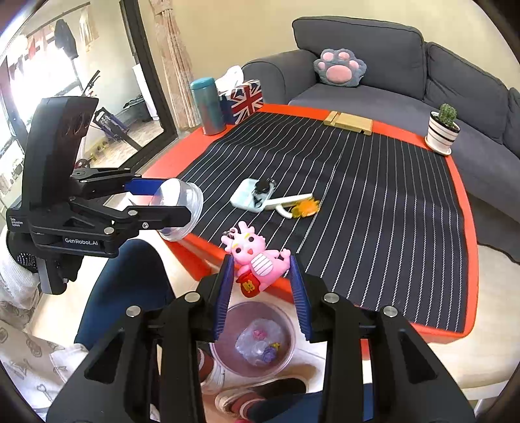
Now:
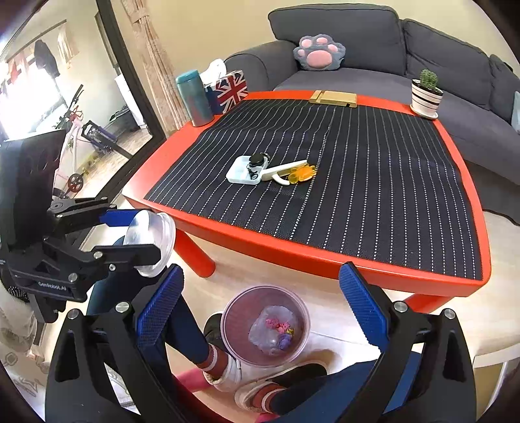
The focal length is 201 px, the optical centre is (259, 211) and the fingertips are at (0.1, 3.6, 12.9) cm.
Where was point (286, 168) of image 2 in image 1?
[291, 200]
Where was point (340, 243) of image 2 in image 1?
[332, 285]
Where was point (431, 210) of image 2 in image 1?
[427, 259]
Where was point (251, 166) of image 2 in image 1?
[256, 192]
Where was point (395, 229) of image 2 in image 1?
[387, 277]
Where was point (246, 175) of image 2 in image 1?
[250, 202]
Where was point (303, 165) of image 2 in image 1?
[308, 199]
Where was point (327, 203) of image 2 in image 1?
[325, 242]
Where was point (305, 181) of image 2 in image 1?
[307, 216]
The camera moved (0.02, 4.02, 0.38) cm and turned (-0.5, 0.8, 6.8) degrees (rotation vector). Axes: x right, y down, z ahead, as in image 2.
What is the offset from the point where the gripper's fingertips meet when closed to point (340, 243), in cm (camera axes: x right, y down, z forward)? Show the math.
Same point in image 1: (332, 285)
Lens distortion: too large to triangulate
Estimated depth ≈ 21.4 cm
Right of the camera ≈ 9.2 cm
Down from the camera ≈ 3.7 cm
From the fingertips = (right, down, depth) - fingertips = (9.2, 3.7, 21.4) - (0.1, 3.6, 12.9) = (9.1, 0.1, 8.5) cm
Is that point where the fingertips would close? no
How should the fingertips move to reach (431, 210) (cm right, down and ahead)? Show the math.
Same point in image 1: (427, 259)
Lens distortion: too large to triangulate
Estimated depth ≈ 20.6 cm
Right of the camera ≈ 24.4 cm
Down from the camera ≈ -0.1 cm
From the fingertips = (right, down, depth) - fingertips = (24.4, -0.1, 20.6) - (0.1, 3.6, 12.9) = (24.3, -3.7, 7.7) cm
Is that point where the fingertips would close? no
